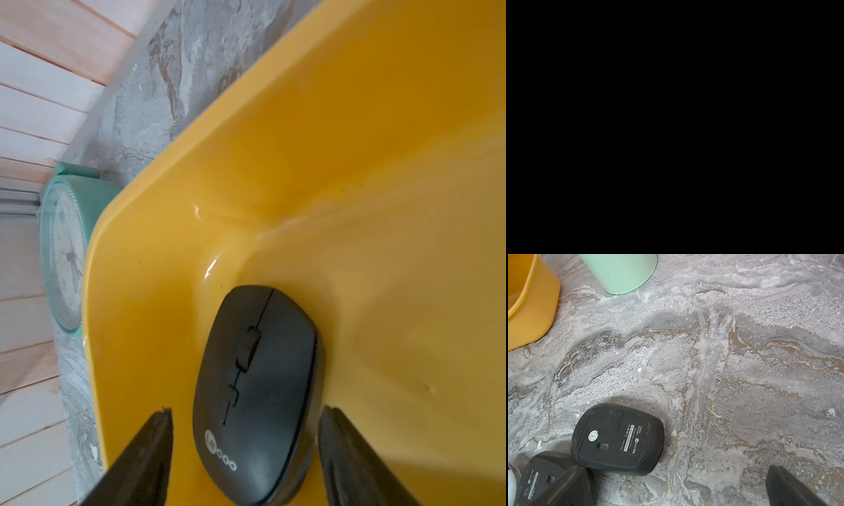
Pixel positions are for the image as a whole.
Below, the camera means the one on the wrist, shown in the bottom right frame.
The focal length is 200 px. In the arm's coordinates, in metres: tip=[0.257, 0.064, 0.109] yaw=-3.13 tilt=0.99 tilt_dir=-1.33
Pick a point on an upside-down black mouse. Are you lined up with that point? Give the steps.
Upside-down black mouse: pixel (618, 439)
Going straight down, the gripper lands at: (715, 477)
Gap right in the image ~ -0.087 m
Gap up in the image ~ 0.030 m
Image right, in the arm's axes = (cos(yaw), sin(yaw)) = (cos(-3.13), sin(-3.13)) = (-1.000, -0.012)
Image up, in the arm's axes = (-sin(yaw), cos(yaw)) = (0.012, -1.000)
Move = gap right * image right + gap up * image up = -0.087 * (-1.000, -0.012) + 0.030 * (0.012, -1.000) = (0.087, -0.029) m
New position = tip + move = (0.257, 0.064) + (0.087, -0.029) = (0.344, 0.035) m
Length of the move = sqrt(0.087**2 + (-0.029)**2) = 0.092 m
Lined up (within 0.02 m)? 0.092 >= 0.02, so no
